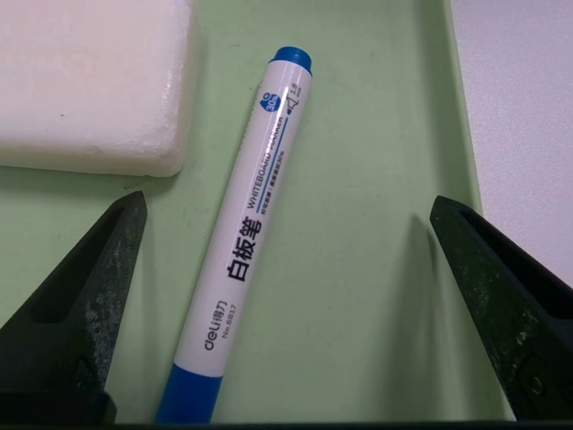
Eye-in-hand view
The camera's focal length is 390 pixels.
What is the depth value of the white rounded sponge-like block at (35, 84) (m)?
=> 0.101m
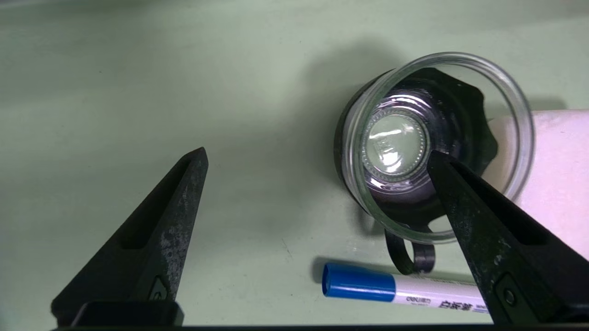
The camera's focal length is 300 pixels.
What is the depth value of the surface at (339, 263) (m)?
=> 0.171m
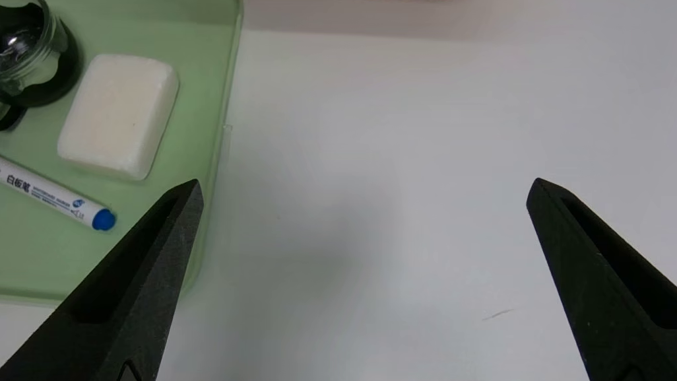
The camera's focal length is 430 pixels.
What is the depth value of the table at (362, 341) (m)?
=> 0.271m
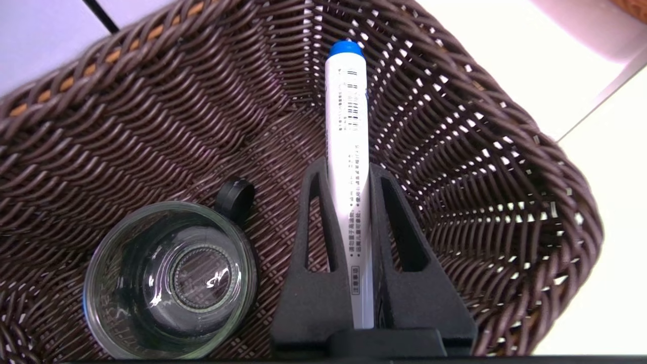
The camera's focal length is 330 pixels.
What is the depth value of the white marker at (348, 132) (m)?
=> 0.157m
